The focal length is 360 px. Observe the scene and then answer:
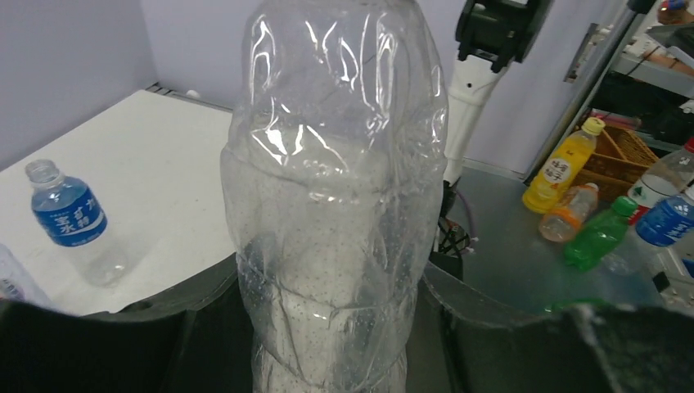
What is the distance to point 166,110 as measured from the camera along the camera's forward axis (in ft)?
2.89

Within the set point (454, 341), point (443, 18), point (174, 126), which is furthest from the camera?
point (174, 126)

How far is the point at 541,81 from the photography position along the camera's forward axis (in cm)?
74.1

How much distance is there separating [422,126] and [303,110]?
0.098ft

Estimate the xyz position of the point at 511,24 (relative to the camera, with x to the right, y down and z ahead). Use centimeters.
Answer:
(19.7, -20.8, 41.5)

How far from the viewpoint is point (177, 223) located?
625 mm

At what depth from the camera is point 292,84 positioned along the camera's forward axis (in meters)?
0.08

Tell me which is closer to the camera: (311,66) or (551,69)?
(311,66)

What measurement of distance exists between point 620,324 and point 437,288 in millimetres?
57

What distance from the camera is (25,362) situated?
0.04m

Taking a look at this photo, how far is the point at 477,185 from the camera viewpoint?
2.686ft

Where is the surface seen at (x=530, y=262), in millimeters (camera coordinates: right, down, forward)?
(351, 116, 665)

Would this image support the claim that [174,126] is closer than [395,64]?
No

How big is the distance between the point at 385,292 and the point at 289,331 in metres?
0.03

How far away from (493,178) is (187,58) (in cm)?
84.2

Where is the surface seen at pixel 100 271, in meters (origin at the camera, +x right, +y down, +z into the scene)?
(-0.351, 0.101, 0.502)

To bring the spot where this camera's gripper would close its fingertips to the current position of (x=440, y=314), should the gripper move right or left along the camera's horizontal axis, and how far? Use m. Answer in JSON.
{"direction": "right", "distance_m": 0.026}

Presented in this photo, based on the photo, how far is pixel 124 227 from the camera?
0.60 meters

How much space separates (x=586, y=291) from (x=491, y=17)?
0.51 metres

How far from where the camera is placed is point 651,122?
1.17 m

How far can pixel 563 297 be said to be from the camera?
2.020 ft

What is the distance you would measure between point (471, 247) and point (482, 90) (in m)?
0.31

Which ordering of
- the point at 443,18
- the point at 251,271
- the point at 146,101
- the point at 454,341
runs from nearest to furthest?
the point at 454,341 → the point at 251,271 → the point at 443,18 → the point at 146,101

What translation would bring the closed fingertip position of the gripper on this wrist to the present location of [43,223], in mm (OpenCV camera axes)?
(-352, 9, 265)

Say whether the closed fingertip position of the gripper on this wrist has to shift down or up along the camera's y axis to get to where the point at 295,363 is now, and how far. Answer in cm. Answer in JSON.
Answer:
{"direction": "down", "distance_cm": 2.5}

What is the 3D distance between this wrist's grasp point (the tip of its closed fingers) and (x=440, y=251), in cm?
54.0
